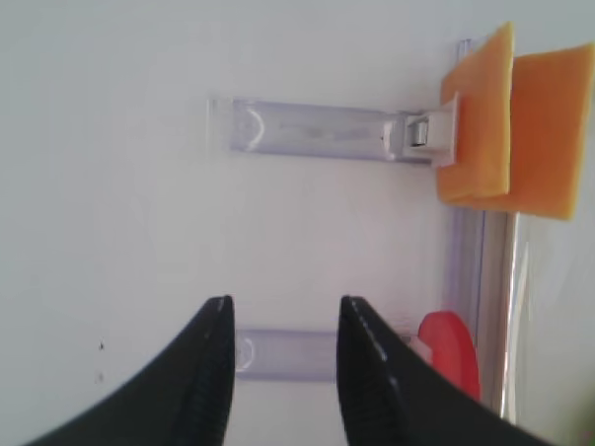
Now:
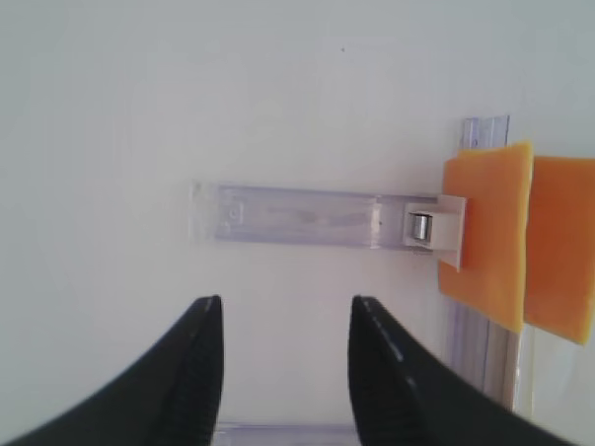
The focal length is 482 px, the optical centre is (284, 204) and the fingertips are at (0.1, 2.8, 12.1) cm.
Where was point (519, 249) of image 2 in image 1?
[503, 115]
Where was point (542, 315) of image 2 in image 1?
[529, 202]
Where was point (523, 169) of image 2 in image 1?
[506, 42]
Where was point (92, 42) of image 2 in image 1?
out of view
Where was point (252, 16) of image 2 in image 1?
out of view
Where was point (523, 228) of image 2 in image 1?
[507, 97]
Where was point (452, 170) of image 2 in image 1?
[447, 80]
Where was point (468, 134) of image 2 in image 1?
[462, 54]
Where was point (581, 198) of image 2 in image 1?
[561, 84]
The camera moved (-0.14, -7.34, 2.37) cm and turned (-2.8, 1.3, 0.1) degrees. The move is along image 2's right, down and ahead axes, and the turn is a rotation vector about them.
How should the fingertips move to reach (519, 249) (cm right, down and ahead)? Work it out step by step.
Same point in image 1: (503, 115)
Lens distortion: small
With the camera's turn undone = (503, 115) rotated by (2.8, -1.3, -0.1) degrees = (492, 91)
Parallax in y = 91 − 249 = -158 px
Pixels from centre = 91 − 204 = -113 px
Depth = (focal length × move down − pixels from centre × move ahead) / parallax = (482 × (-7.34) − (-113) × 2.37) / (-158) = (-3537.88 − (-267.81)) / (-158) = -3270.07 / (-158) = 20.7 cm
Right of the camera = (x − centre x) × depth / focal length = (519 − 284) × 20.7 / 482 = 10.1 cm
Down from the camera = (y − centre y) × depth / focal length = (249 − 204) × 20.7 / 482 = 1.9 cm
From the fingertips = (right, down, depth) − fingertips = (10.1, 1.9, 20.7) − (0.1, 2.8, 12.1) = (10.0, -0.9, 8.6) cm
If I closed now, would that point be between the fingertips? no
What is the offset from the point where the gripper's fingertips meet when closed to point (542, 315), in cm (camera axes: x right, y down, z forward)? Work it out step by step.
Same point in image 1: (529, 202)
Lens distortion: small
With the camera's turn undone = (529, 202) rotated by (2.8, -1.3, -0.1) degrees = (516, 178)
Parallax in y = 178 − 315 = -137 px
Pixels from centre = 178 − 204 = -26 px
Depth = (focal length × move down − pixels from centre × move ahead) / parallax = (482 × (-7.34) − (-26) × 2.37) / (-137) = (-3537.88 − (-61.62)) / (-137) = -3476.26 / (-137) = 25.4 cm
Right of the camera ≈ 13.4 cm
Down from the camera ≈ 5.8 cm
From the fingertips = (right, down, depth) − fingertips = (13.4, 5.8, 25.4) − (0.1, 2.8, 12.1) = (13.3, 3.0, 13.3) cm
If I closed now, would that point be between the fingertips? no
